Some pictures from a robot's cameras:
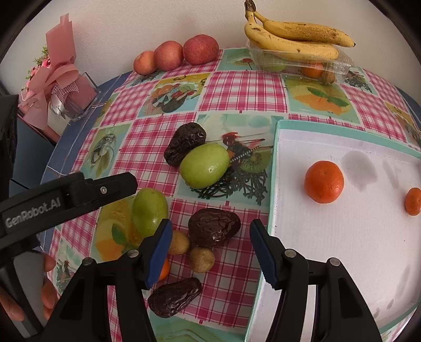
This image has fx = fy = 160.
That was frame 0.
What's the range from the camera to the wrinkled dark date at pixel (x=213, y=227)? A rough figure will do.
From where the picture was taken, the wrinkled dark date at pixel (x=213, y=227) is about 13 cm away.
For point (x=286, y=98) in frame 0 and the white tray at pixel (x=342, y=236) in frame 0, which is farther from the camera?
Of point (x=286, y=98) in frame 0 and the white tray at pixel (x=342, y=236) in frame 0, the one with the larger depth is point (x=286, y=98) in frame 0.
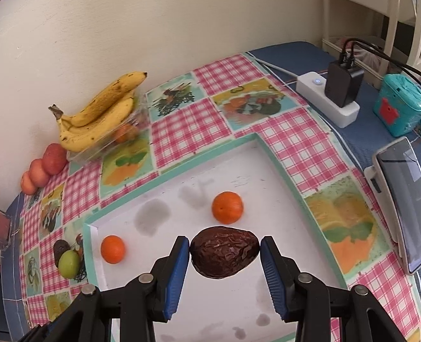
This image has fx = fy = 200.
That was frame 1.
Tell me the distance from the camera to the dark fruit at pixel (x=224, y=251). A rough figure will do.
Relative to the camera, the dark fruit at pixel (x=224, y=251) sits at a depth of 10 cm.
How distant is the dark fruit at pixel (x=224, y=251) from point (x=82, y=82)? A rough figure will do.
As the crow flies, point (x=82, y=82) to the dark fruit at pixel (x=224, y=251) is 47 cm.
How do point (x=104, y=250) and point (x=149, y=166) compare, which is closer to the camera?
Point (x=104, y=250) and point (x=149, y=166) differ in depth, and the closer of them is point (x=104, y=250).
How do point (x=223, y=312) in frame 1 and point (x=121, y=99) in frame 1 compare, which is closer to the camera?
In the depth comparison of point (x=223, y=312) in frame 1 and point (x=121, y=99) in frame 1, the closer one is point (x=223, y=312) in frame 1.
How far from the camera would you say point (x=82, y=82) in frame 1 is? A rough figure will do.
Point (x=82, y=82) in frame 1 has a depth from the camera of 35 cm.
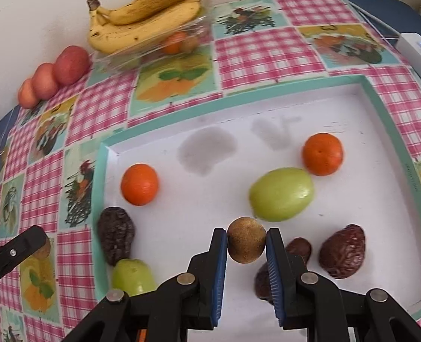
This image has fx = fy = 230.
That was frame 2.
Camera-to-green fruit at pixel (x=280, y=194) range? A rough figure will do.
Along the camera's viewing axis, the green fruit at pixel (x=280, y=194) is 15 cm out.
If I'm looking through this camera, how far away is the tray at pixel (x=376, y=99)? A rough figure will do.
Looking through the camera, the tray at pixel (x=376, y=99) is about 17 cm away.
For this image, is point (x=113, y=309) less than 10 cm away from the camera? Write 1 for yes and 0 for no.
1
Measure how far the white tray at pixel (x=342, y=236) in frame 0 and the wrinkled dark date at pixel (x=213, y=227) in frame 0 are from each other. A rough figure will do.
The 3D distance between the white tray at pixel (x=342, y=236) in frame 0 and the wrinkled dark date at pixel (x=213, y=227) in frame 0 comes to 13 cm.
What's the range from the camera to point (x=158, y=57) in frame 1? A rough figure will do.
Looking through the camera, point (x=158, y=57) in frame 1 is about 38 cm away.
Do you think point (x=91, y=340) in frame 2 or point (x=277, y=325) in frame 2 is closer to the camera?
Of point (x=91, y=340) in frame 2 and point (x=277, y=325) in frame 2, the one in front from the camera's view is point (x=91, y=340) in frame 2.
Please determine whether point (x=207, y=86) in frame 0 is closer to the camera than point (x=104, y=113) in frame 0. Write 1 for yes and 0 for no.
1
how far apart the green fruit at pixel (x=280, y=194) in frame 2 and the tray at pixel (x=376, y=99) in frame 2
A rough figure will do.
The distance of the green fruit at pixel (x=280, y=194) in frame 2 from the tray at pixel (x=376, y=99) in frame 2 is about 14 cm.
